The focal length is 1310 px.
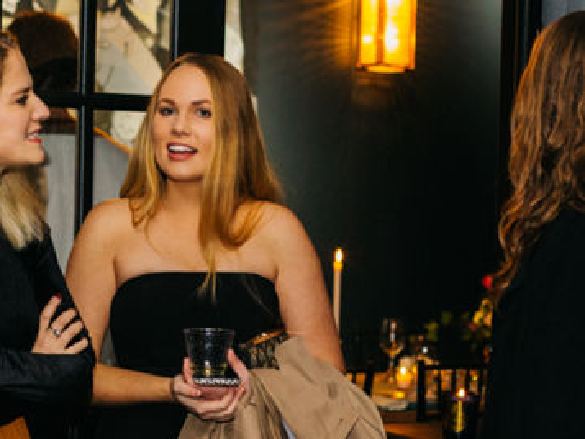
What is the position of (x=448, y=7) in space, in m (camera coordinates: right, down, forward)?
(0.76, -1.04, 6.54)

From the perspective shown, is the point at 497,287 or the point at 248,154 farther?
the point at 248,154

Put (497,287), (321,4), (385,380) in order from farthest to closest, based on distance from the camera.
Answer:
1. (321,4)
2. (385,380)
3. (497,287)

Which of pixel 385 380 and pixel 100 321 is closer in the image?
pixel 100 321

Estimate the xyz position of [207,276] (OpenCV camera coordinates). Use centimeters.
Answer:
(-17, 11, 263)

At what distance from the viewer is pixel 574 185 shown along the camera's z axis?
7.22 feet

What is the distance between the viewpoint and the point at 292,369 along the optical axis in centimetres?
245

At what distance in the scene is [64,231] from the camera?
10.0 ft

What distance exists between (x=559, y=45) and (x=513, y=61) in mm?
1337

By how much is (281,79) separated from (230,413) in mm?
4117

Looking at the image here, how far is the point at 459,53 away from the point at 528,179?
14.4ft

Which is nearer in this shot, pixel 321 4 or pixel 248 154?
pixel 248 154

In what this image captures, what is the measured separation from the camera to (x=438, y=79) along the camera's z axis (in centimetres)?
655

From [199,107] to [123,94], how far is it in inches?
17.4

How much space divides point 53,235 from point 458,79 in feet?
12.6

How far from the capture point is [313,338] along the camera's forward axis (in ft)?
8.81

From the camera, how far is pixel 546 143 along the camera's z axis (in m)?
2.27

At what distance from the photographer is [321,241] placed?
639 centimetres

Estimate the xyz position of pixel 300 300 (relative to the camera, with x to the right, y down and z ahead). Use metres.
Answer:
(0.02, 0.17, 2.68)

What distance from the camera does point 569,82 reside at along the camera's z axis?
2.28m

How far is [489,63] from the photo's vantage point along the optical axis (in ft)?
21.7

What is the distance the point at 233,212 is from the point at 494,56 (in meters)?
4.17

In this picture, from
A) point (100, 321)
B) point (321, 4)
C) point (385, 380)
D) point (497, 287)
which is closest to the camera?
point (497, 287)
